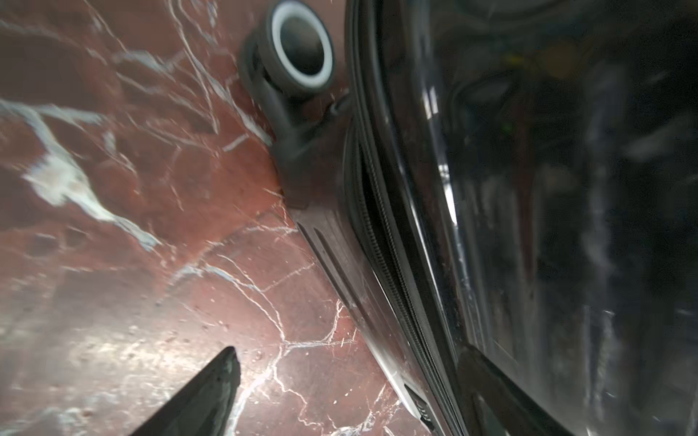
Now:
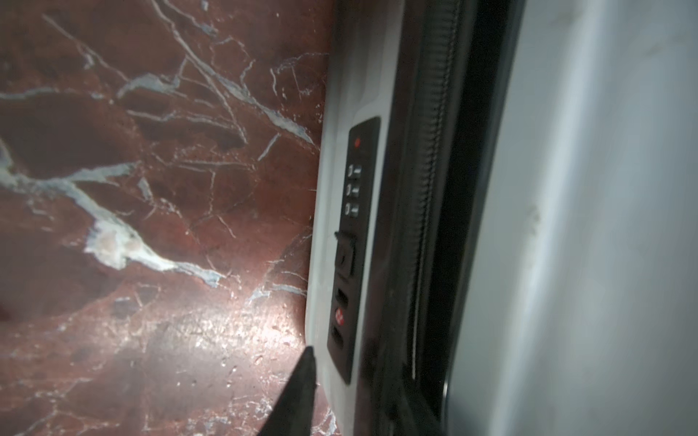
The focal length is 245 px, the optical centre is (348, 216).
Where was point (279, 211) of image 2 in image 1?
[230, 199]
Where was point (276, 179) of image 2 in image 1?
[235, 171]
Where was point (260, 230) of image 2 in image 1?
[207, 210]
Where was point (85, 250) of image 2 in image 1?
[24, 176]
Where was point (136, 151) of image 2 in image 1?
[112, 107]
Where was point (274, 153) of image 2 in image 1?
[239, 149]
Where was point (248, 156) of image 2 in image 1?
[215, 143]
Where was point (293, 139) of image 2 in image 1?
[258, 142]
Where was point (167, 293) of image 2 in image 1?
[95, 243]
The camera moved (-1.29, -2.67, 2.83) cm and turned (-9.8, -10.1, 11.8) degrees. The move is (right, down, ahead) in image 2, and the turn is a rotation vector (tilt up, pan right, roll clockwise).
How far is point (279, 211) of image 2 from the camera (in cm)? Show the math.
Same point in image 1: (230, 199)
Lens distortion: small
Corrected for the turn = (230, 199) rotated by (9.8, 10.1, -11.8) degrees = (273, 178)
Parallax in y = 178 - 211 = -33 px
Pixels from centre = 178 - 216 = -38 px
Depth = (focal length * move down - pixels from centre * move ahead) / parallax = (245 * (-2.67) - (-38) * 2.83) / (-33) = (-654.15 - (-107.54)) / (-33) = -546.61 / (-33) = 16.6 cm
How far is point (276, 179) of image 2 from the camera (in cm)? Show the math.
Same point in image 1: (235, 171)
Lens distortion: small
Corrected for the turn = (235, 171) rotated by (9.8, 10.1, -11.8) degrees = (270, 150)
Parallax in y = 150 - 179 = -29 px
Pixels from centre = 150 - 216 = -66 px
Depth = (focal length * move down - pixels from centre * move ahead) / parallax = (245 * (-2.67) - (-66) * 2.83) / (-29) = (-654.15 - (-186.78)) / (-29) = -467.37 / (-29) = 16.1 cm
